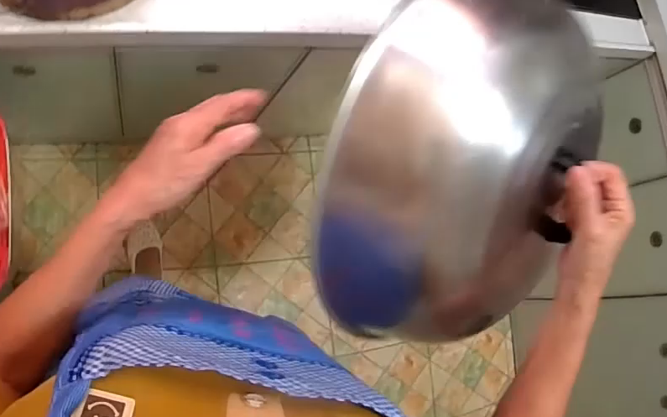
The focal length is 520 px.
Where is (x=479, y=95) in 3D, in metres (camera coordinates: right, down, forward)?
(0.113, -0.083, 0.380)

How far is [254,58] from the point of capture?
88.1 cm

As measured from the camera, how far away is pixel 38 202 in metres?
1.21

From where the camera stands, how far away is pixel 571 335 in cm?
41.6

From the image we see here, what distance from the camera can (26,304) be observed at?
1.110 ft

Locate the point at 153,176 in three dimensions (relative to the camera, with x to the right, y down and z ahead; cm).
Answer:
(-13.2, -2.0, 36.5)

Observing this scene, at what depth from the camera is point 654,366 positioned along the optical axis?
3.688 feet

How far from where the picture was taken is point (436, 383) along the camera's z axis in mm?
1558

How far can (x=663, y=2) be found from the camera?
4.048ft

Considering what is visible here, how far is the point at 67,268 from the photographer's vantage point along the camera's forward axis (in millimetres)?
351

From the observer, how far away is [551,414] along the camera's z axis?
0.41 metres
